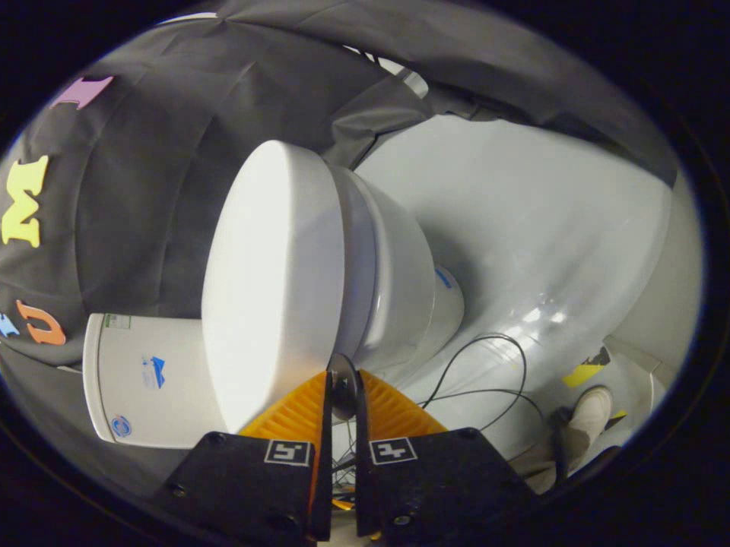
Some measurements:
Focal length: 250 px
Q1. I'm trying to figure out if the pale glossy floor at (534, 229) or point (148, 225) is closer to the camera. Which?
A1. Should be the pale glossy floor at (534, 229).

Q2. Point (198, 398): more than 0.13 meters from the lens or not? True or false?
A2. True.

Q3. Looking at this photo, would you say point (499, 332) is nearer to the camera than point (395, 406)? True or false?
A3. False.

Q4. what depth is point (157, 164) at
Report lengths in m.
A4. It's 0.524 meters away.

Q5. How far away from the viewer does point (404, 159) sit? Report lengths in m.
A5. 0.709 meters from the camera.

